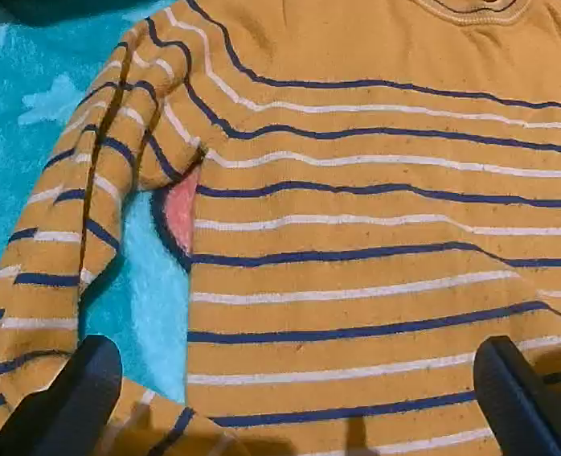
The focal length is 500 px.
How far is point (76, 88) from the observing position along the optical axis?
30.6cm

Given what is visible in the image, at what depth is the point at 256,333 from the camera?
23.6 centimetres

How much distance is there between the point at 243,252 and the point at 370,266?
65mm

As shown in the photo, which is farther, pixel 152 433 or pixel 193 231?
pixel 193 231

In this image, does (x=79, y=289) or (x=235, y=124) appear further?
(x=235, y=124)

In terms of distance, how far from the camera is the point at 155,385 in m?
0.228

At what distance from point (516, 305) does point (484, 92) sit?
16.0cm

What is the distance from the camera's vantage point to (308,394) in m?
0.223

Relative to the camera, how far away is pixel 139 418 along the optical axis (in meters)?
0.205

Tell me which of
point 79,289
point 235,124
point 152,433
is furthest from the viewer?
point 235,124

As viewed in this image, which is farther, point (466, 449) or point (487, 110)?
point (487, 110)

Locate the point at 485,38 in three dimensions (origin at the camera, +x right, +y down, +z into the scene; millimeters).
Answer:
(160, -148, 343)

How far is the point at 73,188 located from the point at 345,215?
13.9 centimetres

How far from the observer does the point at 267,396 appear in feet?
0.731

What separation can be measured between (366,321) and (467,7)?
0.274 meters

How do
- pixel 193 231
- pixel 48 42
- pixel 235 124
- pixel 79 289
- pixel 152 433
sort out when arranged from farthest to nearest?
pixel 48 42 > pixel 235 124 > pixel 193 231 > pixel 79 289 > pixel 152 433

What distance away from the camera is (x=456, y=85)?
12.57 inches

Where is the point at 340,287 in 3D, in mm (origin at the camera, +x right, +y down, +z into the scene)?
(30, 30, 244)

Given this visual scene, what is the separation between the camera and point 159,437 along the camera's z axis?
7.85 inches

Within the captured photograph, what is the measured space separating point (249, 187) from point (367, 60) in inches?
5.18

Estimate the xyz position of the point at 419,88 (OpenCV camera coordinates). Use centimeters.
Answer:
(9.3, -9.3, 31.2)

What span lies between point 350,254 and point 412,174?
6.7 centimetres

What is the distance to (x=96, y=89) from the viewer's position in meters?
0.264
